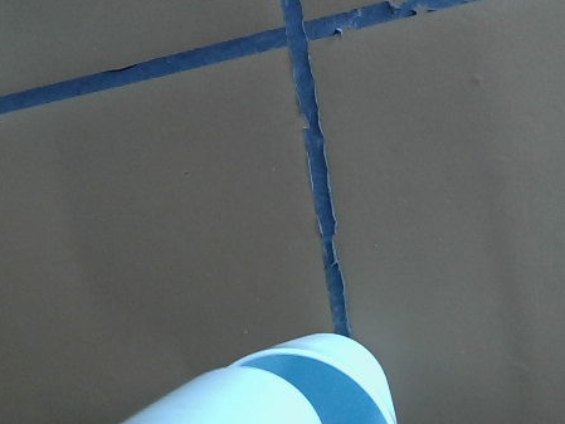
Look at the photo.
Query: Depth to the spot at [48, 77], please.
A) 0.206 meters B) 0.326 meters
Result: B
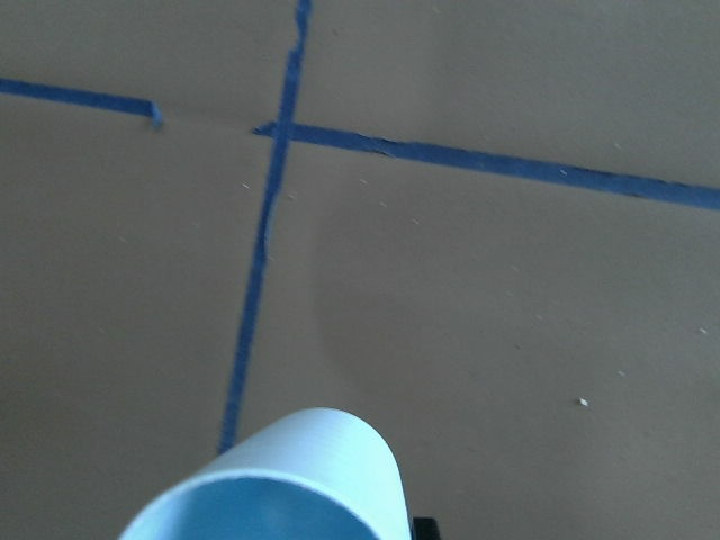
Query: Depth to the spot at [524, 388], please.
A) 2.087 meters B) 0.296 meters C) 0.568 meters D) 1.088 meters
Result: B
